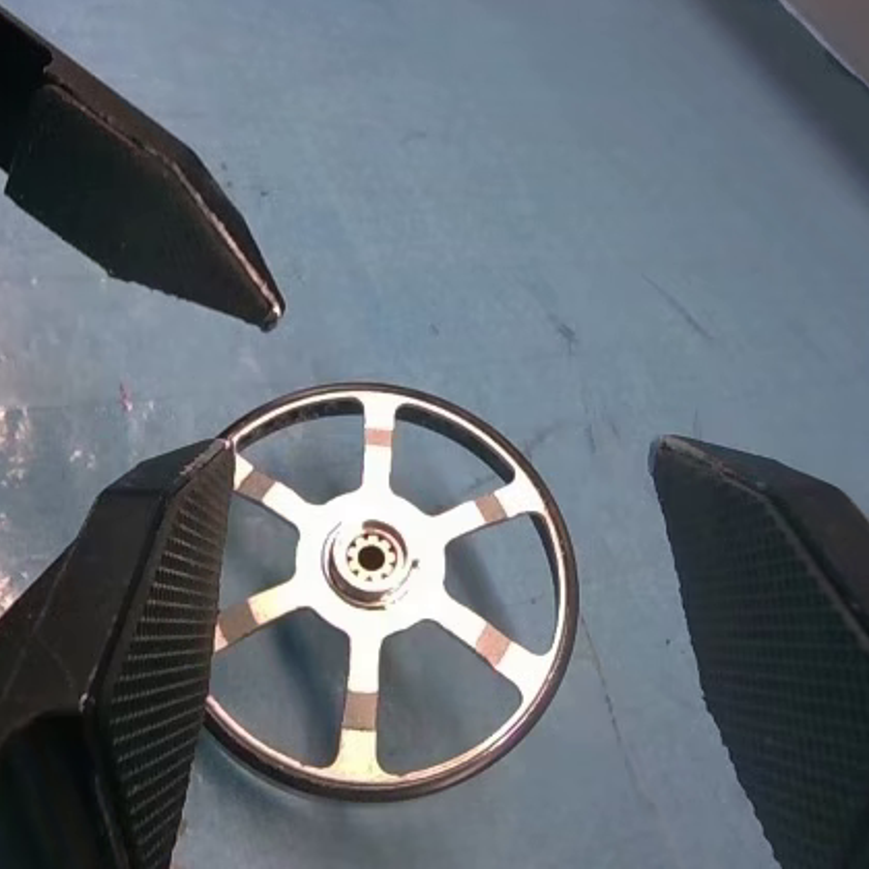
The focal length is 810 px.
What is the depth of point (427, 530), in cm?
16.2
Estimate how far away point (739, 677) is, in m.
0.084
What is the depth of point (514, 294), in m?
0.276
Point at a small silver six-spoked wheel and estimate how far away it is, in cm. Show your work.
Location: (371, 553)
Opposite edges: (384, 798), (409, 391)
Size in the image = sqrt((409 - 384)^2 + (798 - 391)^2) = 408 px
True size: about 8.1 cm
Distance from the camera = focal length * true size / size in the image = 810 * 8.1 / 408 = 16.1 cm
